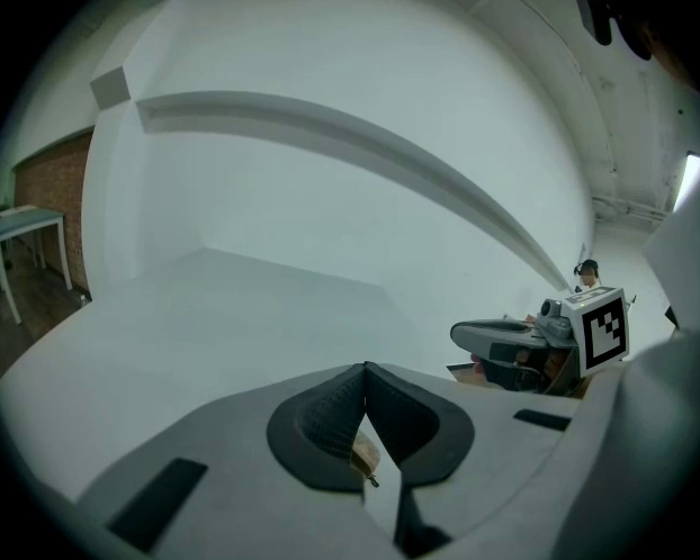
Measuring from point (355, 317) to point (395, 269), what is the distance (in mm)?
542

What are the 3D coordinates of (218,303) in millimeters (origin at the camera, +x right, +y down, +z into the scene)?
(-387, 68, 434)

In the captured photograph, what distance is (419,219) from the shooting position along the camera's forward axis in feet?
3.113

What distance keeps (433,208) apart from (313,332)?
980 millimetres

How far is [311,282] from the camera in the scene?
0.784 meters

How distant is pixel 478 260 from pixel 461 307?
0.421m

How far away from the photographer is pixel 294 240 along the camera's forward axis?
0.869 m

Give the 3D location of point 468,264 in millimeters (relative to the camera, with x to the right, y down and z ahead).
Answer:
(906, -117, 1135)

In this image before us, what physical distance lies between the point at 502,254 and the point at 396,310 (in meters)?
1.252

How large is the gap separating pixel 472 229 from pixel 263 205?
134.4cm

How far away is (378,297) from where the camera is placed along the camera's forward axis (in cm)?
86.0

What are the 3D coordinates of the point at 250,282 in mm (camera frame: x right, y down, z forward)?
(-383, 11, 607)

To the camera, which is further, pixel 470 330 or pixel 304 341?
pixel 304 341

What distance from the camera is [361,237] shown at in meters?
0.928

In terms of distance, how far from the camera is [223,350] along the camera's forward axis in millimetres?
300

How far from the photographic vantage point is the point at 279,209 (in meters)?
0.802

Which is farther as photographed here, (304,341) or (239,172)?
(239,172)

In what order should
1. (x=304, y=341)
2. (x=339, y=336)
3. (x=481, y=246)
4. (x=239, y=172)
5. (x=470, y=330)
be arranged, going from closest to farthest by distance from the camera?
(x=470, y=330), (x=304, y=341), (x=339, y=336), (x=239, y=172), (x=481, y=246)

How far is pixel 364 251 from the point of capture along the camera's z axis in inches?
37.66

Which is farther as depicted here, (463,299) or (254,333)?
(463,299)

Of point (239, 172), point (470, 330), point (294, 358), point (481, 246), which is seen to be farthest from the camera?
point (481, 246)

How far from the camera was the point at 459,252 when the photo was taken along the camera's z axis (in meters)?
1.080

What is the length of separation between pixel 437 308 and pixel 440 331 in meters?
0.262
